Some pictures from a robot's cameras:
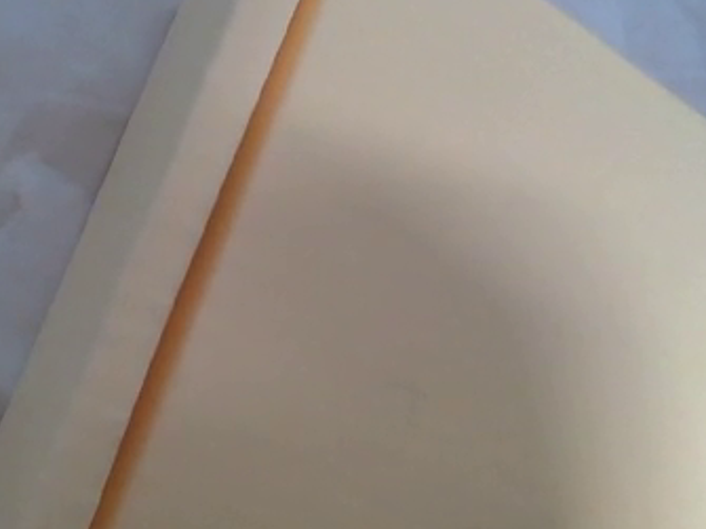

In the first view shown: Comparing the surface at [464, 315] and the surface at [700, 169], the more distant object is the surface at [700, 169].
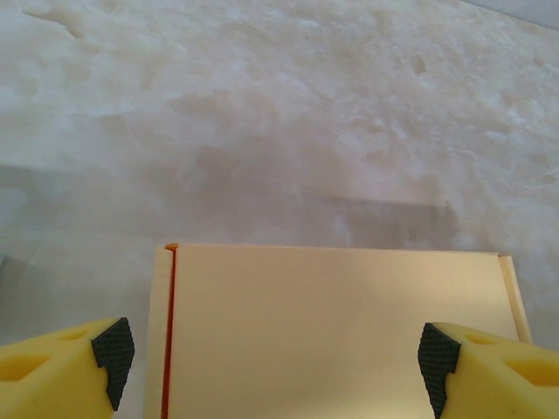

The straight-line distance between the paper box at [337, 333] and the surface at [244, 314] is 3 cm.
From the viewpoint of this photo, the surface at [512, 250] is 21 cm away.
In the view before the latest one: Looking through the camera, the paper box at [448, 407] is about 9 cm away.
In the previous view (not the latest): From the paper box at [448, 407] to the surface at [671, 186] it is 4 cm.
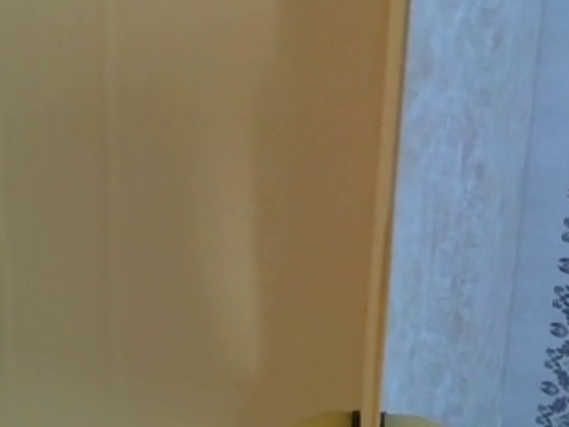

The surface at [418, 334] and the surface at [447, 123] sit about 12 cm from each other.
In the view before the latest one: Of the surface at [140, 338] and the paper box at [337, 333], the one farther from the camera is the surface at [140, 338].
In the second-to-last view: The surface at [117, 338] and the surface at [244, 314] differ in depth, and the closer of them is the surface at [117, 338].
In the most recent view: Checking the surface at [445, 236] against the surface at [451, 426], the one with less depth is the surface at [445, 236].
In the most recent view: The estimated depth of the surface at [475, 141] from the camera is 41 cm.
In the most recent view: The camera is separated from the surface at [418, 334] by 41 cm.
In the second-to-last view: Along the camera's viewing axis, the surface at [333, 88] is 21 cm out.
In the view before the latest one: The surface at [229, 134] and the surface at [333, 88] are 8 cm apart.
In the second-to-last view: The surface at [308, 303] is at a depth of 12 cm.
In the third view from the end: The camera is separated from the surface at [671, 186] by 11 cm.
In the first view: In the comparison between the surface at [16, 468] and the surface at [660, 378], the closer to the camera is the surface at [16, 468].
